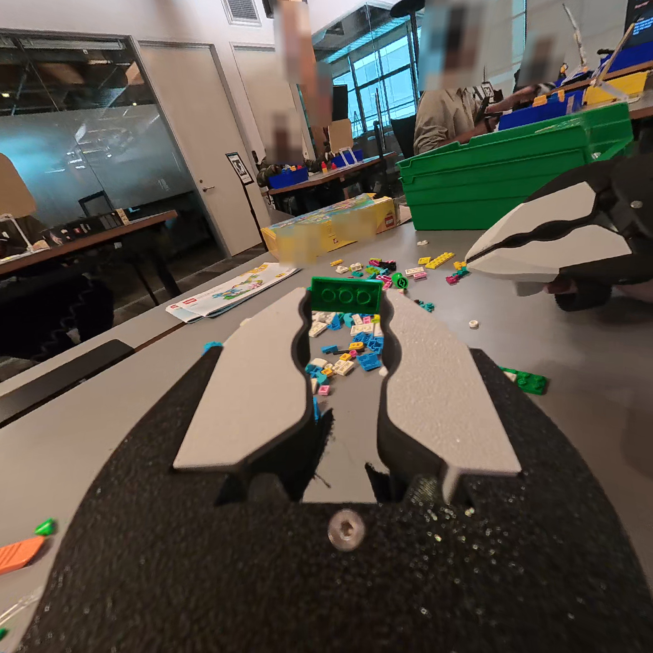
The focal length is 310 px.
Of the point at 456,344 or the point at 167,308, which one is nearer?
the point at 456,344

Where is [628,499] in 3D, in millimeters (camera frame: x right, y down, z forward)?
(140, 79, 138)

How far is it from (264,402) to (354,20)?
6021mm

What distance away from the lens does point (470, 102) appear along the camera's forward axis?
183.6cm

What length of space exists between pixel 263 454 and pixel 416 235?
579 mm

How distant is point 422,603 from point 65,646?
47 millimetres

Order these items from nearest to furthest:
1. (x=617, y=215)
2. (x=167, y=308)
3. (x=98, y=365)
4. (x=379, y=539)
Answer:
(x=379, y=539) → (x=617, y=215) → (x=98, y=365) → (x=167, y=308)

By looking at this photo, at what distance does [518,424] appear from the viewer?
0.228 feet

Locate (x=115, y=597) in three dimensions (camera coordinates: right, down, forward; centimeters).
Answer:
(-2.9, 3.7, 4.6)

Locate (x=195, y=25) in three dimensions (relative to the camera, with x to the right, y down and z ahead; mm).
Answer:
(-1499, -3516, 3557)

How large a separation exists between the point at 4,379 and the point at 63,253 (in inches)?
69.88

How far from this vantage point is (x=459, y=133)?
1.834m

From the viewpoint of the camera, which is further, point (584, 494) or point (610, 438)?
point (610, 438)

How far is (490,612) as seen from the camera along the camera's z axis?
0.138ft

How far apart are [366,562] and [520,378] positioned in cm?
21.1

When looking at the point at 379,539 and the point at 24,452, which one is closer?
the point at 379,539

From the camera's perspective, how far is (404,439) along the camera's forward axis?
0.068 metres

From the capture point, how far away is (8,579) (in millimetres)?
202

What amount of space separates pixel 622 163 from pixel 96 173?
165.17 inches

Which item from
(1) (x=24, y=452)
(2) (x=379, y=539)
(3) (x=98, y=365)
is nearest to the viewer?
(2) (x=379, y=539)

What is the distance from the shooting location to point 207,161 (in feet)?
12.924

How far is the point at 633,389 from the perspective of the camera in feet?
0.596

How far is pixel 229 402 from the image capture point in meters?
0.078
